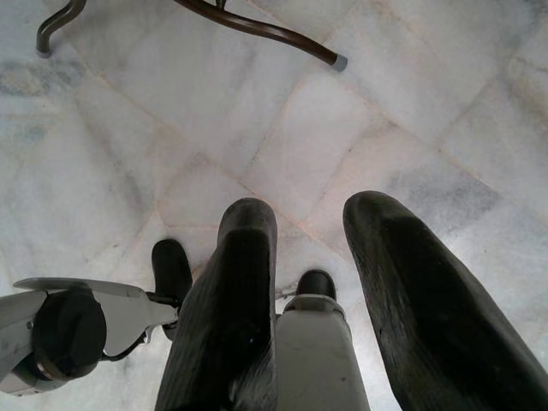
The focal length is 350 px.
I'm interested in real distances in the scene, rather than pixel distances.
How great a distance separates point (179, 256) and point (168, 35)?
438 mm

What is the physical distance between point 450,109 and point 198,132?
1.530 ft

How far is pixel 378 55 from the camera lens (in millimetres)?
624

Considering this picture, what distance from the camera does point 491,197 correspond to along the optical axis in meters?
0.597

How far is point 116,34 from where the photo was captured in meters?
0.703

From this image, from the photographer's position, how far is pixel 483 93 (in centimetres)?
60.1

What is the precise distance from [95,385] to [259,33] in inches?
29.07

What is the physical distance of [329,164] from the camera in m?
0.633

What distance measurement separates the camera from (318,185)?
0.635 m

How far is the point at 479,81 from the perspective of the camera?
0.603 metres

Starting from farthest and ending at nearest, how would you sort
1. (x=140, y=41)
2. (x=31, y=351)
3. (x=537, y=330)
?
(x=140, y=41), (x=537, y=330), (x=31, y=351)

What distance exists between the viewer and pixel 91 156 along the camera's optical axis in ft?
2.320

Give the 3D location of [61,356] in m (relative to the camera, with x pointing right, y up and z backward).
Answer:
(-0.190, -0.137, -0.307)

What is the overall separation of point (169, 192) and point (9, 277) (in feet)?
1.340

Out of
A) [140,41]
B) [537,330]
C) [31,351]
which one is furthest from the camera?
[140,41]

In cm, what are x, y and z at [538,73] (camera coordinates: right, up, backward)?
(45.7, 22.5, -59.1)

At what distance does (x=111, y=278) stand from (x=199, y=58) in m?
0.473

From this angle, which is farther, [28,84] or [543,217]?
[28,84]

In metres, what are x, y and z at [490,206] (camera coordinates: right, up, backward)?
(0.378, -0.006, -0.598)

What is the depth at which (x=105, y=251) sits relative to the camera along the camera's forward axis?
69.6 centimetres

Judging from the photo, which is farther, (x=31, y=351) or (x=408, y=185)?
(x=408, y=185)

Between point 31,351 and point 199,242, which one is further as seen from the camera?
point 199,242

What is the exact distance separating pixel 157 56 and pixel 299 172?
1.215ft
